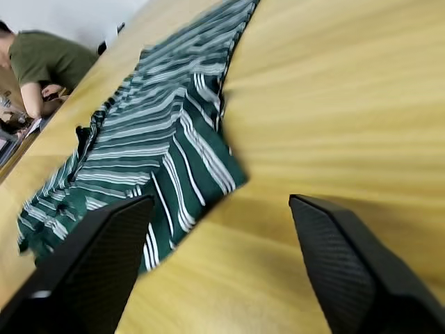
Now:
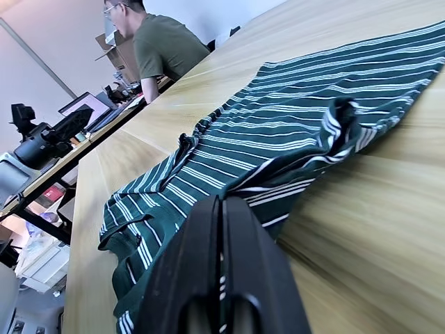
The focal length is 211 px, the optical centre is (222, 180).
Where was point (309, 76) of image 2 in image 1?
[176, 46]
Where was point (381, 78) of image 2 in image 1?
[219, 31]
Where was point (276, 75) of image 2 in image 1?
[154, 54]
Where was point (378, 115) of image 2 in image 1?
[217, 57]
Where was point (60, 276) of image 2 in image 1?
out of view
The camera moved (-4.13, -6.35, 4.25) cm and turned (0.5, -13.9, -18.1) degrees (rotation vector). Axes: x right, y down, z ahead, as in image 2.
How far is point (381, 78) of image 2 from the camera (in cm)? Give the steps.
Match in image 1: (219, 31)
Lens distortion: small
Corrected for the turn = (219, 31) rotated by (-0.5, 13.9, 18.1) degrees = (319, 41)
Disparity in x = 319 - 381 = -62 px
Pixels from centre = 319 - 222 = 97 px
Depth = (focal length * move right - pixels from centre * move ahead) / disparity = (211 * (-4.13) - 97 * 4.25) / (-62) = (-871.43 - 412.25) / (-62) = -1283.68 / (-62) = 20.7 cm
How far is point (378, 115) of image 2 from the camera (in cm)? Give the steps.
Match in image 1: (217, 57)
Lens distortion: small
Corrected for the turn = (217, 57) rotated by (-0.5, 13.9, 18.1) degrees = (308, 67)
Disparity in x = 308 - 378 = -70 px
Pixels from centre = 308 - 222 = 86 px
Depth = (focal length * move right - pixels from centre * move ahead) / disparity = (211 * (-4.13) - 86 * 4.25) / (-70) = (-871.43 - 365.5) / (-70) = -1236.93 / (-70) = 17.7 cm
